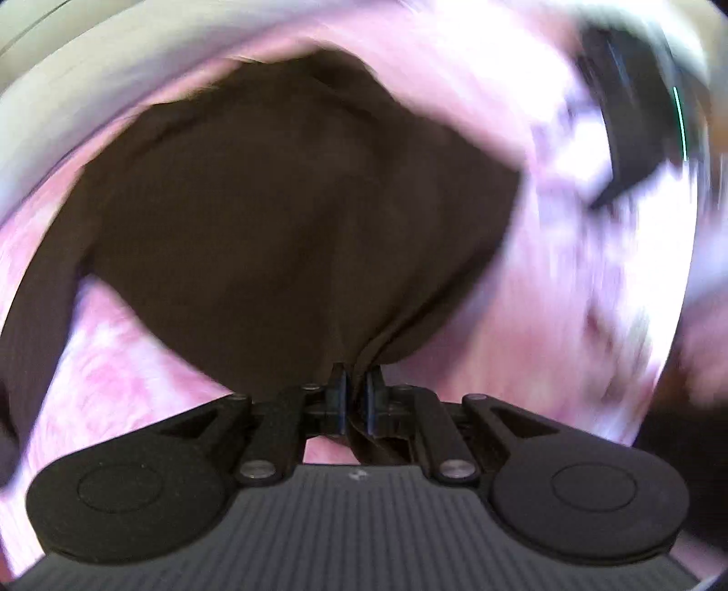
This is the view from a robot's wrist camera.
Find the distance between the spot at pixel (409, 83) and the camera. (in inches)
16.2 in.
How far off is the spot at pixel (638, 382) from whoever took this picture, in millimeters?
223 mm.
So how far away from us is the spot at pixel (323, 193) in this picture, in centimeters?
28.7 cm.
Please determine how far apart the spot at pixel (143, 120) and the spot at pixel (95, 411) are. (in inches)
14.7 in.
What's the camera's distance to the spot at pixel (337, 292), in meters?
0.246 m.
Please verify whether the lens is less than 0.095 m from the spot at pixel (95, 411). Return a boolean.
False
